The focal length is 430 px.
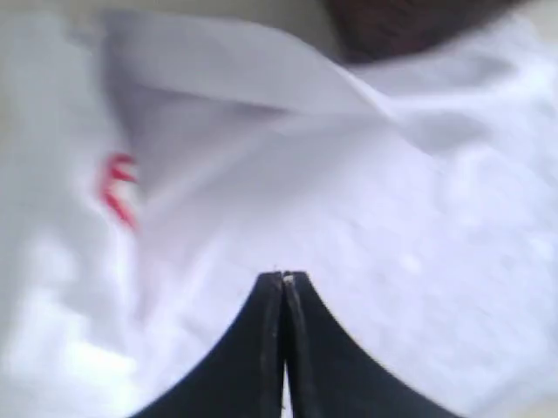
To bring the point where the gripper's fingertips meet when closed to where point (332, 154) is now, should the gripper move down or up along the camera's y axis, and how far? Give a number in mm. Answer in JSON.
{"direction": "up", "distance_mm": 57}

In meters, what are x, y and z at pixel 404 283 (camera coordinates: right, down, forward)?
(0.089, 0.065, 0.300)

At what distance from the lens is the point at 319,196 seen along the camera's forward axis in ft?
1.024

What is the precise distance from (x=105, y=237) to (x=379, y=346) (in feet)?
0.717

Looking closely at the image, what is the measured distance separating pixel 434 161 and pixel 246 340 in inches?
9.76

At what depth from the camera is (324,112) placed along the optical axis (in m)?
0.315

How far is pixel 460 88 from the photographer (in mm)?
305

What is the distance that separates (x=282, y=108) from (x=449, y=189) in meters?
0.131

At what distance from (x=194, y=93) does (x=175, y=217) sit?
0.097 m

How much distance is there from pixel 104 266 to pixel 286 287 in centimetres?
26.6

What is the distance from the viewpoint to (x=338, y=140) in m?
0.313

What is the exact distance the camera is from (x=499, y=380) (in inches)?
11.41

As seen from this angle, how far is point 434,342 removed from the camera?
0.295 metres

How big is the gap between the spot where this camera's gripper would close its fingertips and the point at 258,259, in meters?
0.196

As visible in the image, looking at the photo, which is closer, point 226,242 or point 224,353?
point 224,353

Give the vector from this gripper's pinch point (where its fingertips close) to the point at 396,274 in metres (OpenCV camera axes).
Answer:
(0.081, 0.028, 0.181)

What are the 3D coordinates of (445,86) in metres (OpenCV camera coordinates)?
(0.119, -0.073, 0.307)

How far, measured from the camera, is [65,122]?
0.346m

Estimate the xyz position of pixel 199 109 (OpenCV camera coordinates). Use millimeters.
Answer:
(-60, -62, 331)

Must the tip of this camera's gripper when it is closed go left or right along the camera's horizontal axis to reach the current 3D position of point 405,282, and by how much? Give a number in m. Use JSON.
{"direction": "right", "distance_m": 0.088}

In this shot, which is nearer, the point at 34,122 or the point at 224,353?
the point at 224,353

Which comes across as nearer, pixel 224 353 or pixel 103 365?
pixel 224 353

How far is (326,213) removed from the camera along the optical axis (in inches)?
12.21

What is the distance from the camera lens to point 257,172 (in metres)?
0.320

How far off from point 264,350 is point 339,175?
24.1cm
